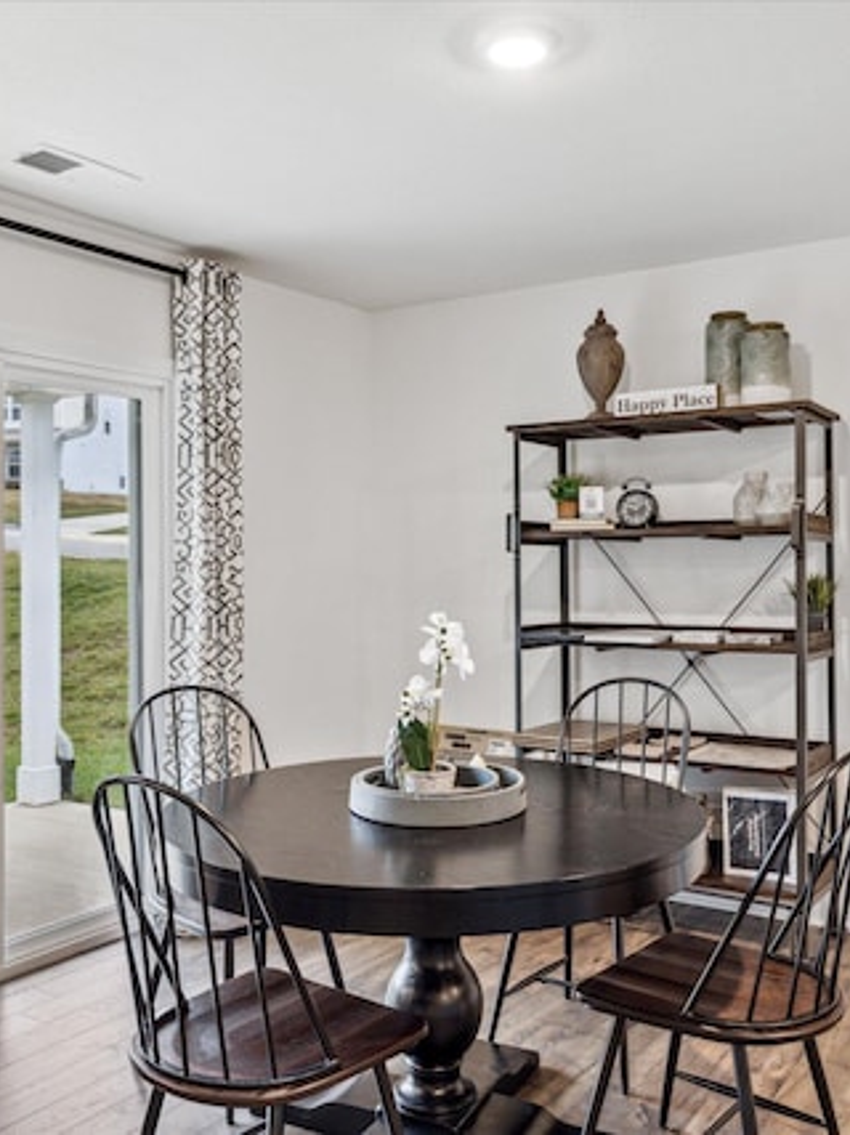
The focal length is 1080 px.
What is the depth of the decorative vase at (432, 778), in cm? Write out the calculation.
Edge pixels: (400, 779), (456, 779)
True size ≈ 12.4 cm
Size in pixels = 456 - 400 = 56 px
Depth = focal length × true size / size in pixels = 1080 × 12.4 / 56 = 239.1 cm
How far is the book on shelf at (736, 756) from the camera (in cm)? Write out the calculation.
Edge pixels: (689, 751), (796, 761)
True size ≈ 37.4 cm
Size in pixels = √((796 - 689)² + (761 - 751)²) = 107 px
Depth = focal length × true size / size in pixels = 1080 × 37.4 / 107 = 377.5 cm
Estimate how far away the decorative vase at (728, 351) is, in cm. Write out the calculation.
Edge pixels: (734, 310), (723, 404)
True size ≈ 33.6 cm
Size in pixels = √((734 - 723)² + (404 - 310)²) = 95 px
Depth = focal length × true size / size in pixels = 1080 × 33.6 / 95 = 382.0 cm
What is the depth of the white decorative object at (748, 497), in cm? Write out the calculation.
Edge pixels: (755, 470), (742, 524)
True size ≈ 19.5 cm
Size in pixels = √((755 - 742)² + (524 - 470)²) = 56 px
Depth = focal length × true size / size in pixels = 1080 × 19.5 / 56 = 376.1 cm
